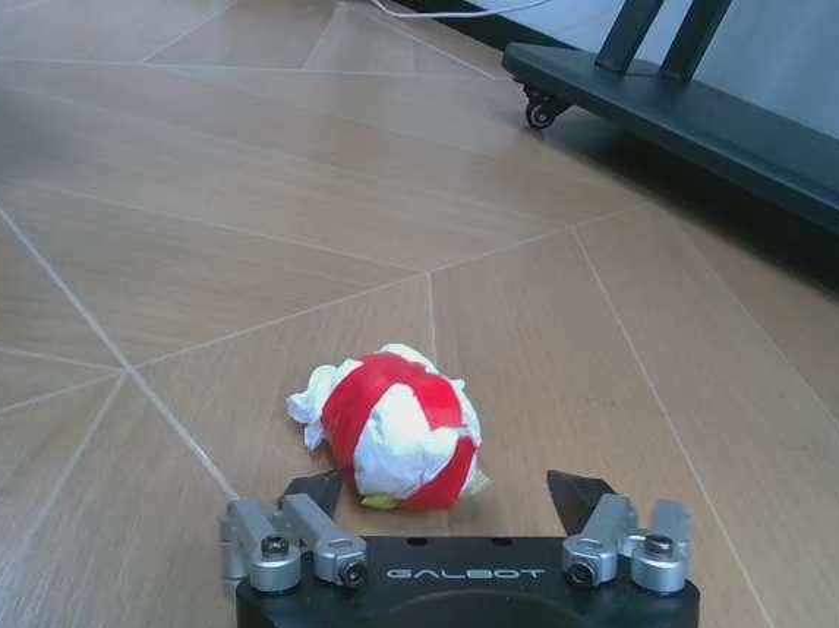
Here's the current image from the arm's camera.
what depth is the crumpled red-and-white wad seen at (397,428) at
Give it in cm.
21.1 cm

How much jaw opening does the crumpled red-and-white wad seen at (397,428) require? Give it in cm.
7.4 cm

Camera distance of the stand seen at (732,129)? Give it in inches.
25.9 in

